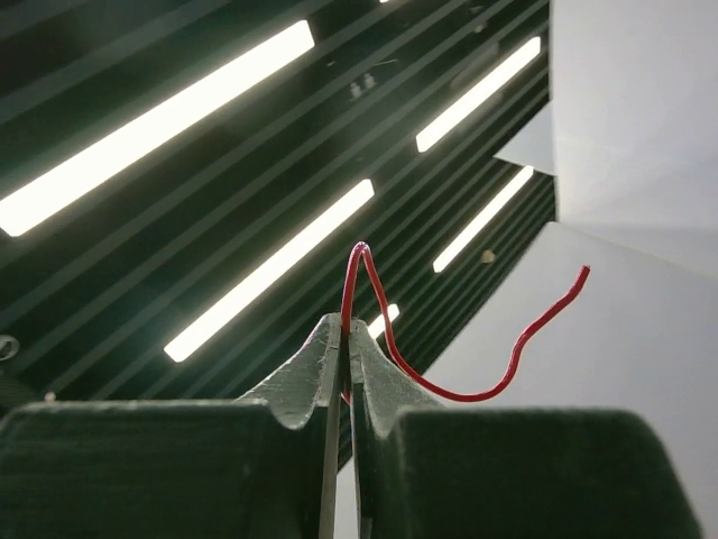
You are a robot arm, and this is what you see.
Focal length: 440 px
what depth is the point at x=73, y=99 at

1.26 meters.

If I'm looking through this camera, how far away is the point at x=420, y=313?

It's roughly 2.96 meters from the lens.

Depth to the point at x=399, y=40, please.

Approximately 1.92 meters.

If I drew a straight line from the point at x=478, y=281 to the point at x=73, y=99, how long would it be?

Best guess: 2.80 meters.

Distance from camera: which is greater, the point at x=282, y=96 or the point at x=696, y=264?

The point at x=282, y=96 is the more distant one.

What is the distance between the camera and the point at x=46, y=289?

The depth is 1.32 meters.

how far apart the point at x=399, y=40 and the point at x=696, y=264

approx 1.59 meters

